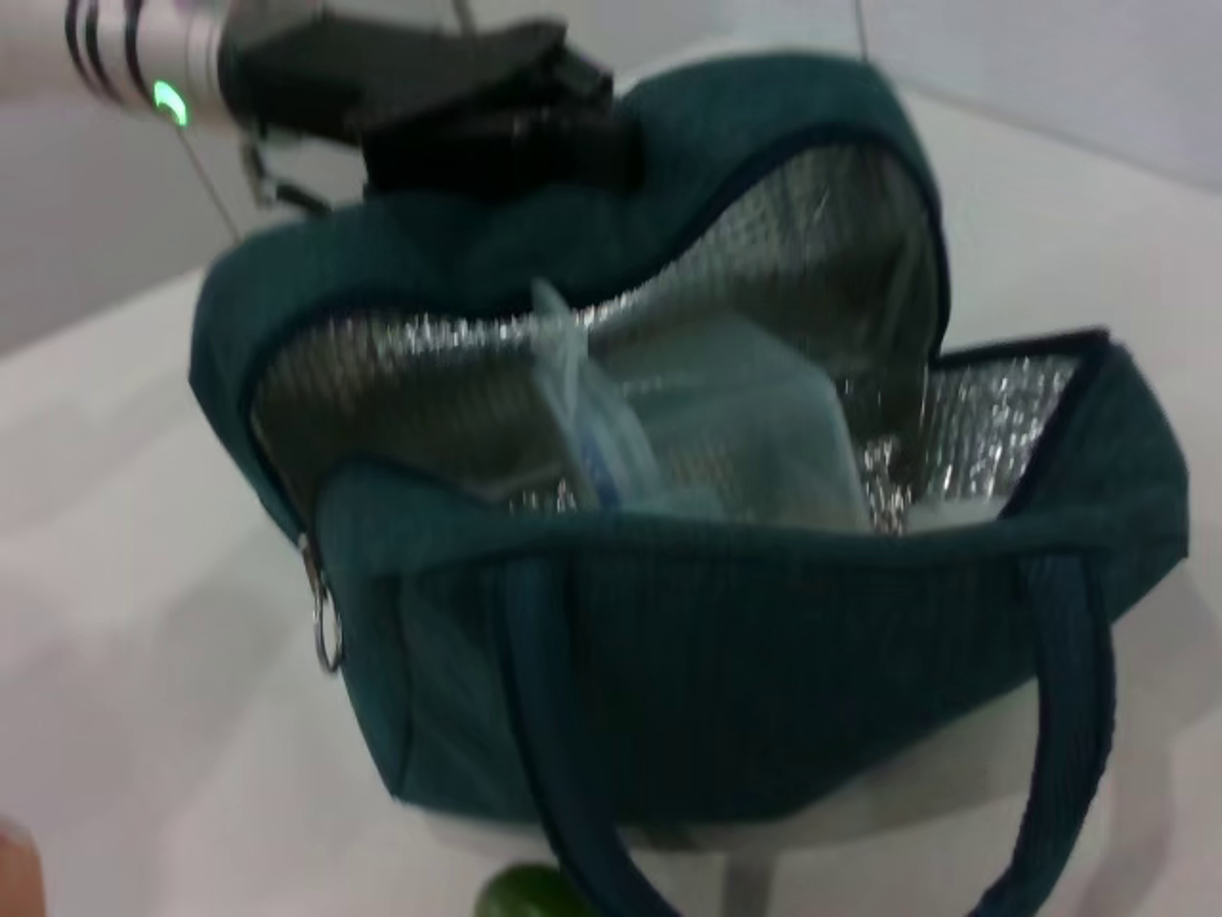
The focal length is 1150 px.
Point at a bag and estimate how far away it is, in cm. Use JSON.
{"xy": [575, 669], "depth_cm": 26.1}
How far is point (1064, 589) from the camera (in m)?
0.249
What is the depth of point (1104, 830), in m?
0.332
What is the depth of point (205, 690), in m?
0.467
